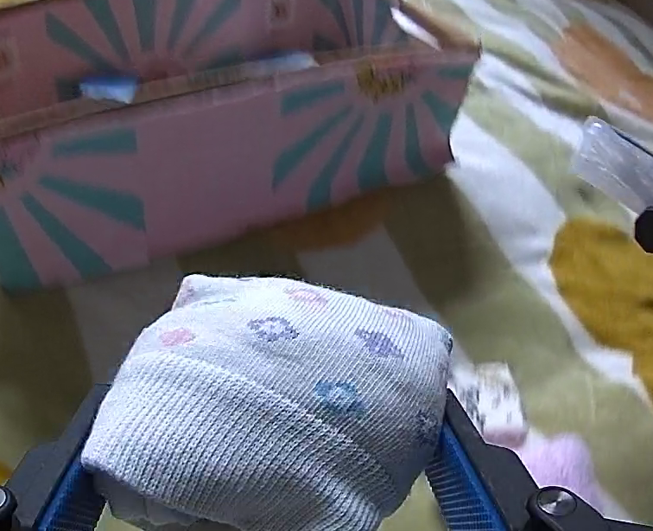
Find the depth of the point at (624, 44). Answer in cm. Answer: 72.9 cm.
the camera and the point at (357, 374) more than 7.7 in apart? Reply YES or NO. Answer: NO.
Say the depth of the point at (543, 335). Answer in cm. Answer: 32.7 cm.
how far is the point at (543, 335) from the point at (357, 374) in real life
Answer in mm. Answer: 270 mm.
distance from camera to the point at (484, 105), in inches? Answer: 18.4 in.
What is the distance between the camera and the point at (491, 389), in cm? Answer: 27.5 cm.
